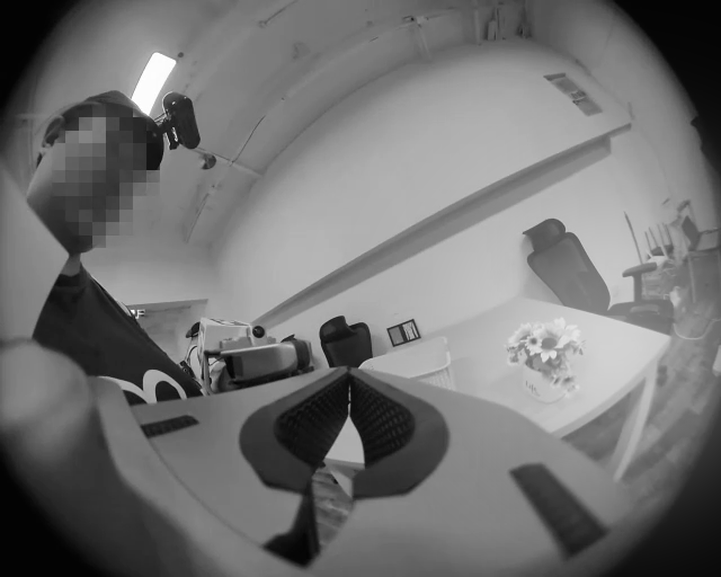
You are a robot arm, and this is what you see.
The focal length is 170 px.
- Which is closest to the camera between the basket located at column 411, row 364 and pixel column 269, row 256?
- The basket located at column 411, row 364
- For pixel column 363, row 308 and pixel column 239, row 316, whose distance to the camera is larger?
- Pixel column 239, row 316
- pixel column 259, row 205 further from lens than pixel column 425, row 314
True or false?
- True
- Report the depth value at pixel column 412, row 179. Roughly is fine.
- 1.0 metres
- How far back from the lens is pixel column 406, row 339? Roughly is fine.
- 1.2 metres
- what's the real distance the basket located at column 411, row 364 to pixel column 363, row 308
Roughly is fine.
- 0.8 metres
